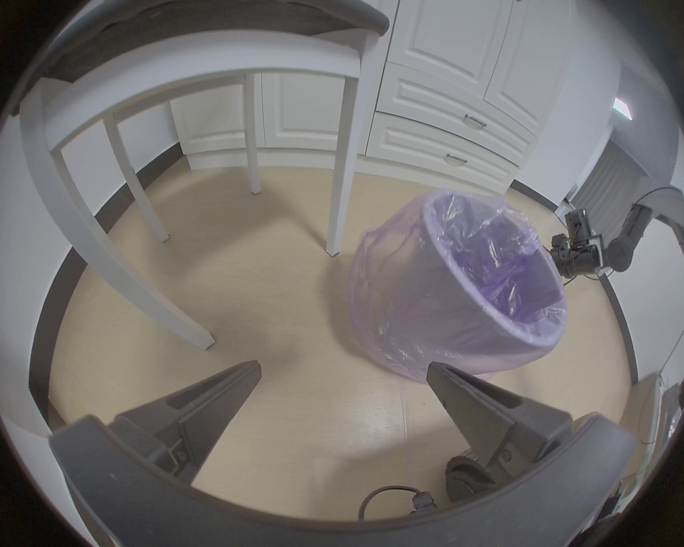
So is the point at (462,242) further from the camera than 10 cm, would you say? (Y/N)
Y
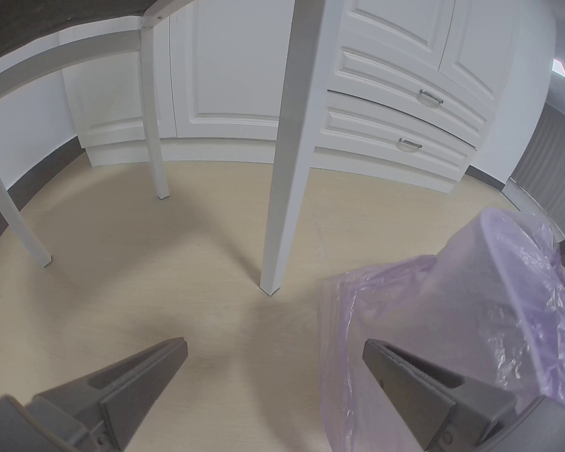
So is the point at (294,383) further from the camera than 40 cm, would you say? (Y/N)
N
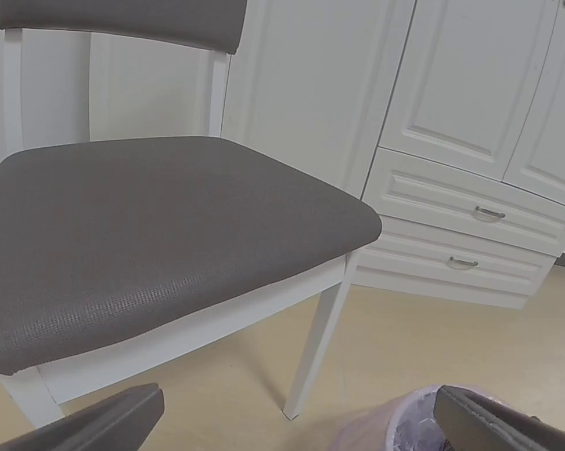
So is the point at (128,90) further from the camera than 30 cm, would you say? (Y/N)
Y
